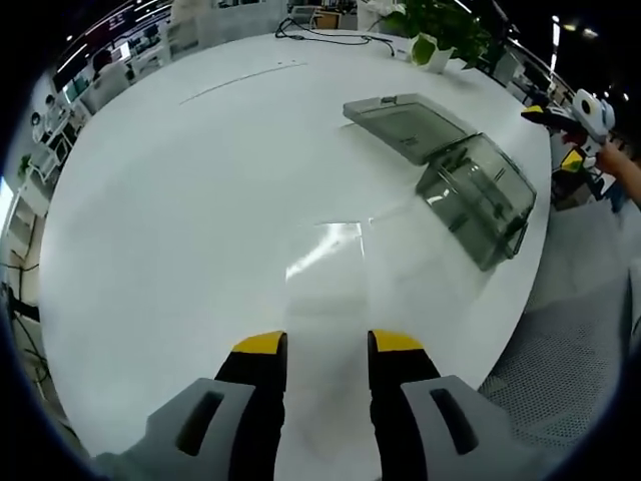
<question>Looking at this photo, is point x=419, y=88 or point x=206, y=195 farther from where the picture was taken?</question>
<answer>point x=419, y=88</answer>
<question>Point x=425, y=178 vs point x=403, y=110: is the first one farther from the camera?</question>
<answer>No.</answer>
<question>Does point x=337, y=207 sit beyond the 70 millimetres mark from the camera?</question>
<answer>Yes.</answer>
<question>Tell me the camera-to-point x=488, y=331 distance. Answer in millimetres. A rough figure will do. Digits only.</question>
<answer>139</answer>
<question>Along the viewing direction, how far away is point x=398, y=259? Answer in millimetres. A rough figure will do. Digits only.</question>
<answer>164</answer>
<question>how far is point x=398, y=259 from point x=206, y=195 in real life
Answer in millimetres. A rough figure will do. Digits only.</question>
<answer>181</answer>
